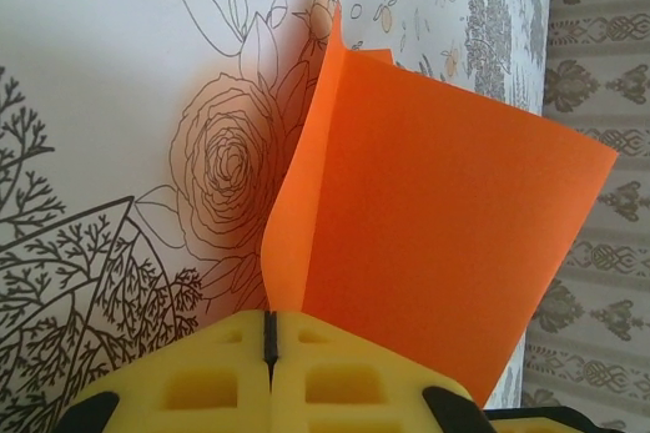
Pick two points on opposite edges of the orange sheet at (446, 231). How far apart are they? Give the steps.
Actual size ≈ 6.3 cm
Endpoints: (294, 155), (548, 282)
Size in the image = √((548 − 294)² + (282 − 155)²) = 284 px
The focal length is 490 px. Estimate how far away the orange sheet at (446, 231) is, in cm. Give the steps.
Distance from the camera = focal length × actual size / size in the image = 490 × 6.3 / 284 = 10.9 cm
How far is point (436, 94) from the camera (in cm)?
11.0
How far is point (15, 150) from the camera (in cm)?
6.8
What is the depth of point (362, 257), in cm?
11.7
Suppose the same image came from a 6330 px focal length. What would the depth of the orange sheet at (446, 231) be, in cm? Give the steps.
Distance from the camera = focal length × actual size / size in the image = 6330 × 6.3 / 284 = 140.4 cm
